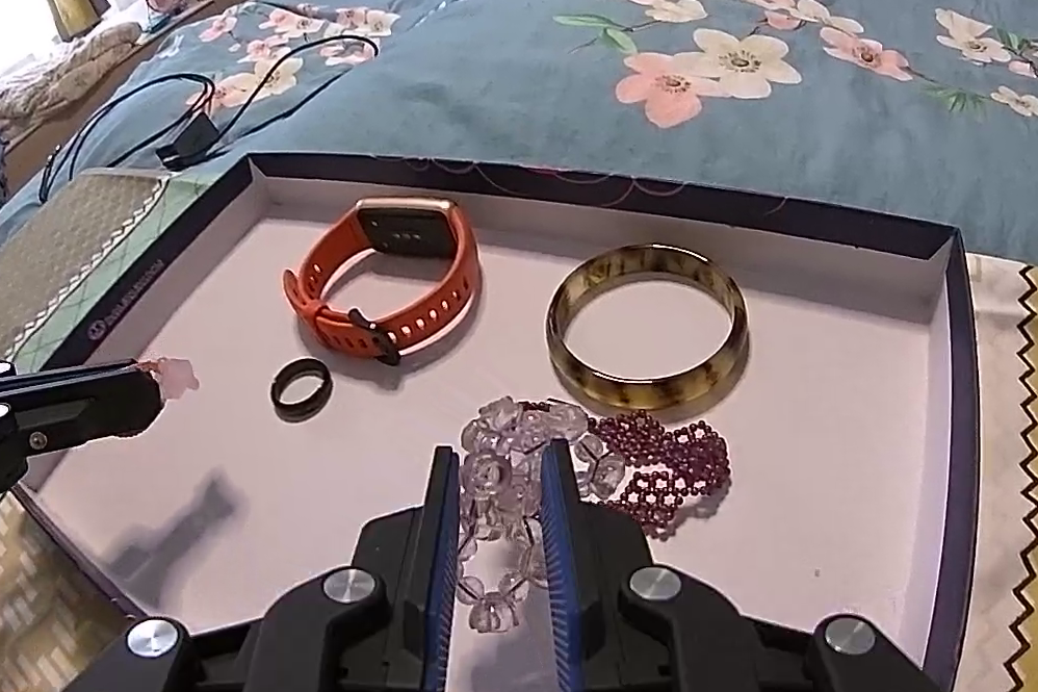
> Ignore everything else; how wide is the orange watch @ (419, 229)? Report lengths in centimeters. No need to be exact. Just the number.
7
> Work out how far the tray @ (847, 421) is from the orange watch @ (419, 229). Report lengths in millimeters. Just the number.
159
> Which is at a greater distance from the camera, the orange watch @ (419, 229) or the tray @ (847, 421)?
orange watch
